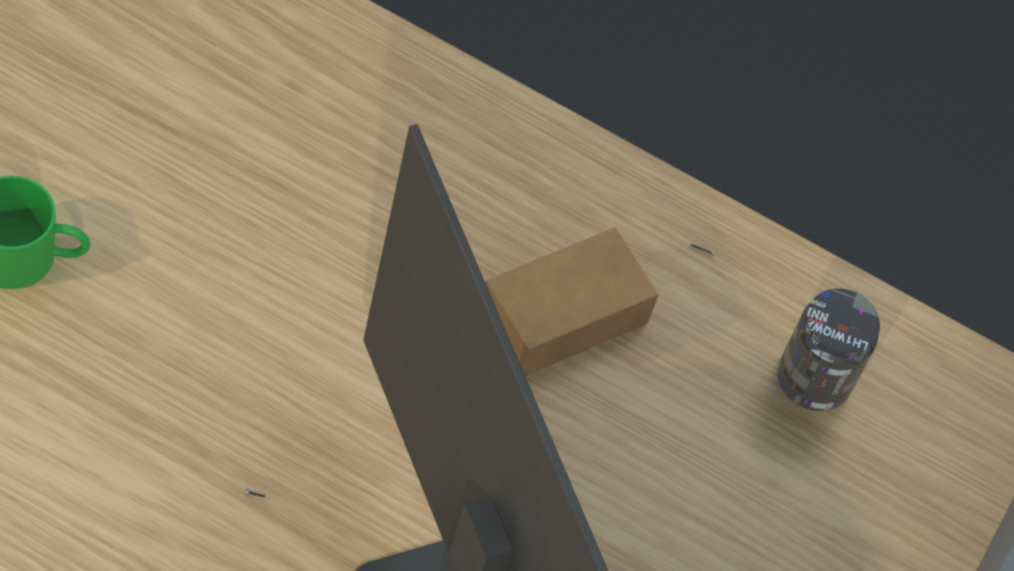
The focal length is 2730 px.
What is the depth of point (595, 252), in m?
2.800
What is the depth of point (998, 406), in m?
2.851
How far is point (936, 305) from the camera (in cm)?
389.4
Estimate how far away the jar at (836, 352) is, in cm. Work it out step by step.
Real size ≈ 8.0 cm
Edges: (793, 331), (864, 367)
Size in the image = sqrt((864 - 793)^2 + (367 - 331)^2) = 80 px
Distance from the camera = focal length * real size / size in the image = 2730 * 8.0 / 80 = 273.0 cm
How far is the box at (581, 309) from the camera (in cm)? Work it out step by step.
Real size ≈ 10.5 cm
Edges: (556, 251), (596, 345)
Size in the image = sqrt((596 - 556)^2 + (345 - 251)^2) = 102 px
Distance from the camera = focal length * real size / size in the image = 2730 * 10.5 / 102 = 281.0 cm
